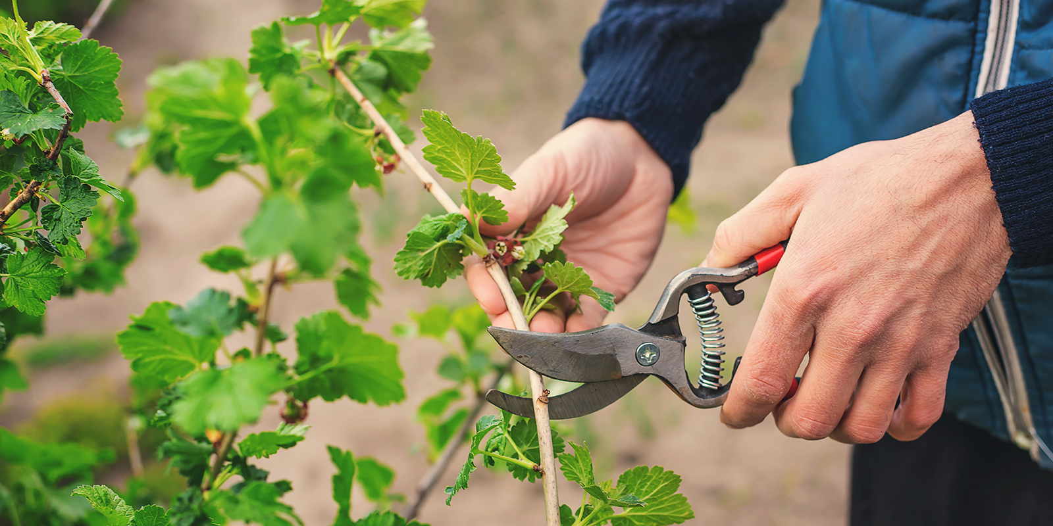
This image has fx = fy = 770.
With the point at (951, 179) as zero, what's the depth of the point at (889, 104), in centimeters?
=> Around 9.3 cm deeper.
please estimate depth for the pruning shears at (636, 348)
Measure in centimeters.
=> 27.6 cm from the camera.
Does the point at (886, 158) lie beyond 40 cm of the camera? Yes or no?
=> no
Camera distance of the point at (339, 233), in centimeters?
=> That's 15.8 cm.
